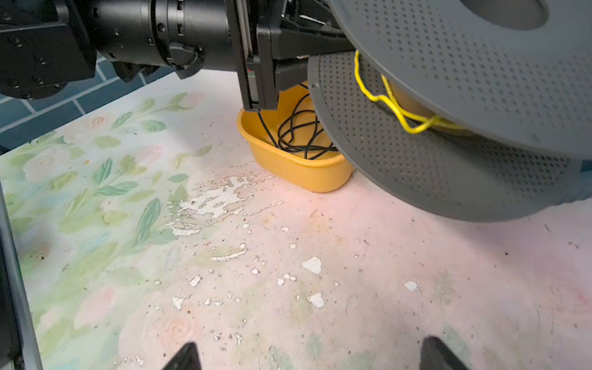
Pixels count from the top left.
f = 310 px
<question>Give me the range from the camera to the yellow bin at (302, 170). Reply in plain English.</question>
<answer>The distance between the lens and the yellow bin at (302, 170) is 35.6 cm.</answer>
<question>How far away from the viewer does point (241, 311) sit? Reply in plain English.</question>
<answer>The camera is separated from point (241, 311) by 31.2 cm.</answer>
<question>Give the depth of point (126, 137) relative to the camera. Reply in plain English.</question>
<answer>Point (126, 137) is at a depth of 50.8 cm.</answer>
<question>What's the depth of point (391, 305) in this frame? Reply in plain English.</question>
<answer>From the viewpoint of this photo, point (391, 305) is 29.8 cm away.</answer>
